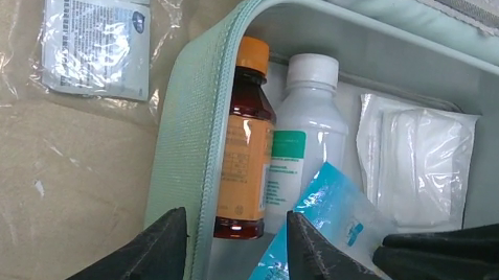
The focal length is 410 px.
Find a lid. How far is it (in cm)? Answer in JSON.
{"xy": [254, 50], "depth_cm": 20.3}
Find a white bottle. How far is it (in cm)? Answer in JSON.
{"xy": [312, 129], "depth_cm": 21.2}
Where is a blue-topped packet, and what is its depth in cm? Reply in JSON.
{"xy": [333, 204], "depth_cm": 21.2}
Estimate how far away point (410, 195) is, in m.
0.278
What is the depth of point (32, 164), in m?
0.196
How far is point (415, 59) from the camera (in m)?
0.228
